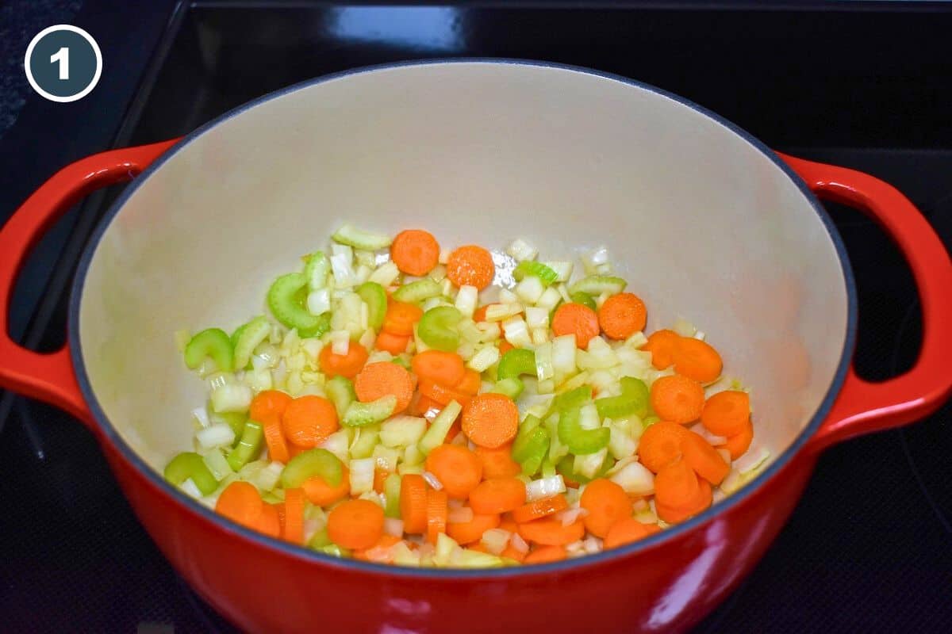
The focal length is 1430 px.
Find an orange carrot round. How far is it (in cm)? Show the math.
Position in the image: (551, 532)
Edges: (519, 532), (585, 532)
Apparent size = 585 - 519 = 66 px
Real size ≈ 2.4 cm
Distance from the camera = focal length * real size / apparent size = 1430 * 2.4 / 66 = 52.0 cm
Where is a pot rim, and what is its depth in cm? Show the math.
Position in the image: (416, 570)
Edges: (73, 365), (850, 342)
Apparent size = sqrt((850 - 73)^2 + (365 - 342)^2) = 777 px
Real size ≈ 23.9 cm
Distance from the camera = focal length * real size / apparent size = 1430 * 23.9 / 777 = 44.0 cm
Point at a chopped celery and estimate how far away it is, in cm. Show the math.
Position in the image: (312, 468)
Edges: (281, 473), (339, 464)
Apparent size = sqrt((339 - 281)^2 + (473 - 464)^2) = 59 px
Real size ≈ 2.3 cm
Distance from the camera = focal length * real size / apparent size = 1430 * 2.3 / 59 = 55.7 cm
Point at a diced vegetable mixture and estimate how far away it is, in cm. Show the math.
Position in the image: (460, 410)
Edges: (193, 410), (750, 420)
Apparent size = sqrt((750 - 193)^2 + (420 - 410)^2) = 557 px
Real size ≈ 22.4 cm
Distance from the camera = focal length * real size / apparent size = 1430 * 22.4 / 557 = 57.5 cm
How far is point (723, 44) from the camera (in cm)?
67.1
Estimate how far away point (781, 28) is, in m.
0.664
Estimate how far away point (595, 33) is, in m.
0.670
